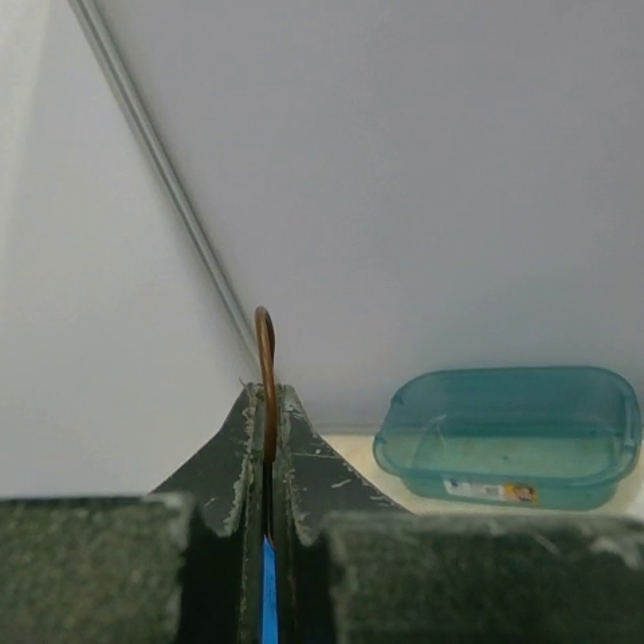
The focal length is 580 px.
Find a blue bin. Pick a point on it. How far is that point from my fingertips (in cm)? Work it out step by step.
Where the fingertips would meet: at (269, 397), depth ≈ 14.9 cm
Blue bin: at (507, 436), depth ≈ 95.0 cm
Forward = object depth - fingertip depth = 95.0 - 14.9 = 80.1 cm
Right of the fingertips ≈ 39.1 cm
Down from the fingertips ≈ 16.9 cm
Total distance = √(forward² + right² + down²) = √(80.1² + 39.1² + 16.9²) = 90.7 cm
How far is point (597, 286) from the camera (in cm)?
82.0
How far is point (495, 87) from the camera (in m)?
0.73
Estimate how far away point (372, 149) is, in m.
0.85
